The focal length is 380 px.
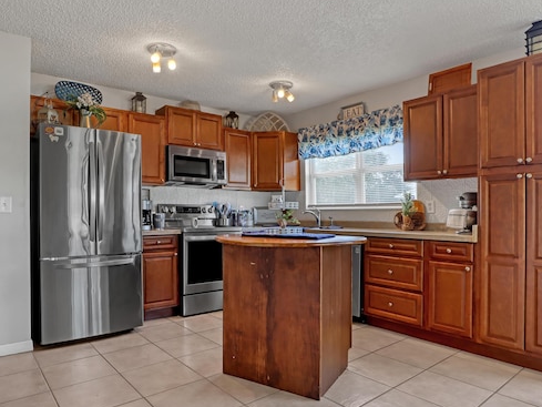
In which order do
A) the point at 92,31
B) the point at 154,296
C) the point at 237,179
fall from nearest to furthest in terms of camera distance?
the point at 92,31, the point at 154,296, the point at 237,179

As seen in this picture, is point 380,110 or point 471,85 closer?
point 471,85

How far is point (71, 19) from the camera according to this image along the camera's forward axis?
267cm

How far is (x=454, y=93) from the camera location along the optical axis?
3.37 metres

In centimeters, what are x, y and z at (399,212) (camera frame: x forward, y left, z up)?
(410, -135, -9)

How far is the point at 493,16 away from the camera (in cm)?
279

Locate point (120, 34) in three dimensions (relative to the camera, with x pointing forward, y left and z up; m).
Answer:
(2.92, 1.19, 1.33)

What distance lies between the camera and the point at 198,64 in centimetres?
357

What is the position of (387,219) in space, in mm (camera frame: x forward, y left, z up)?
(4302, -1283, -173)

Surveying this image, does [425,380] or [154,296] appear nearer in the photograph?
[425,380]

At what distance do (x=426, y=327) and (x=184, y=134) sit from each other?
318 centimetres

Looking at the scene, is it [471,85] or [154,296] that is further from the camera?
[154,296]

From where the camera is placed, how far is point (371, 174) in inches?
179

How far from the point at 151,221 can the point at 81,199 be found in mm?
1192

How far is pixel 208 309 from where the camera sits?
13.7ft

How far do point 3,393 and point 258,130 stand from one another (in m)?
4.08

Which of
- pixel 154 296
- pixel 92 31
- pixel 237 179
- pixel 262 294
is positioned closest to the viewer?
pixel 262 294

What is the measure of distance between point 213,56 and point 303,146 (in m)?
2.10

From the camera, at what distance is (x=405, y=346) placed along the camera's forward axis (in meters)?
3.19

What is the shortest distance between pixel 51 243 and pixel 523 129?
369 cm

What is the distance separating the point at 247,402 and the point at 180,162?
2861mm

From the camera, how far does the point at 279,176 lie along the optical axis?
16.7 ft

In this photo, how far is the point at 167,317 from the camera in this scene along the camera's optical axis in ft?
13.0
